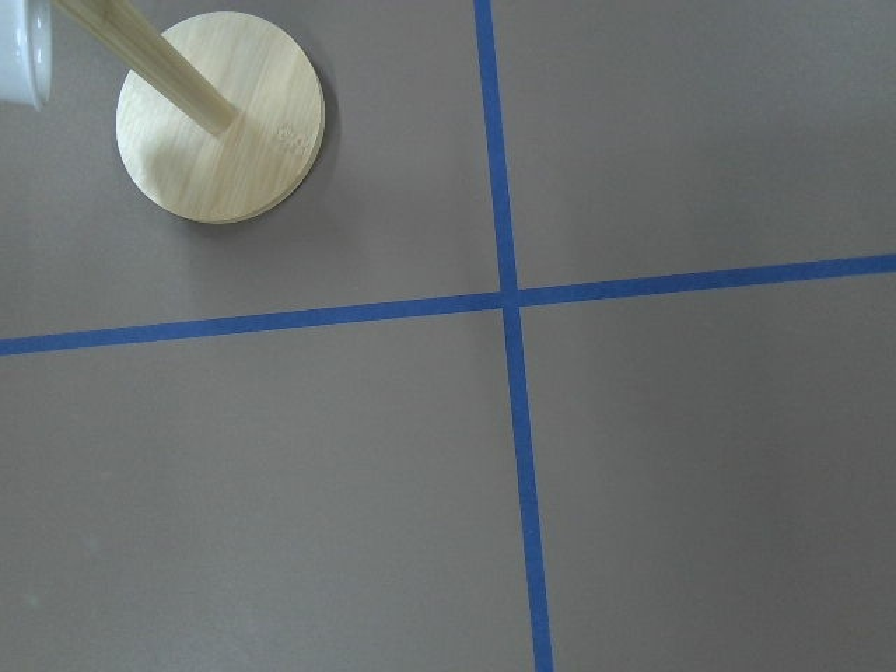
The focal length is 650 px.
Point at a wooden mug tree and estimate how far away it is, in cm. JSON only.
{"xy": [219, 154], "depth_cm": 38.5}
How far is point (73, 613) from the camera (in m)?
0.392
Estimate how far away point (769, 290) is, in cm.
36.3
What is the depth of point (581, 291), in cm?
37.3
